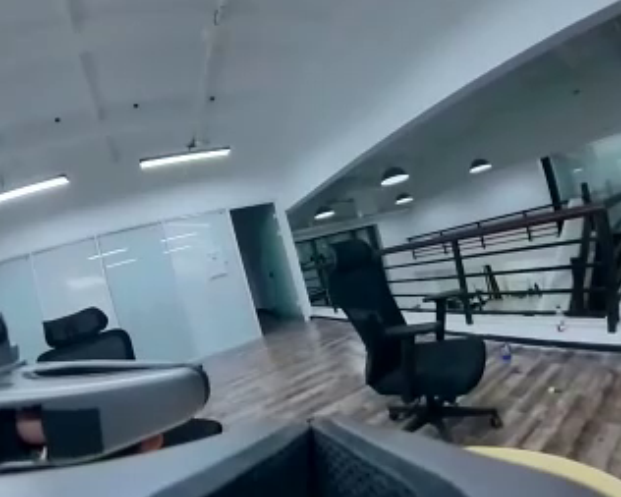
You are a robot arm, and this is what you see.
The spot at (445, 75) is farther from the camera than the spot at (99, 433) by 2.23 meters.
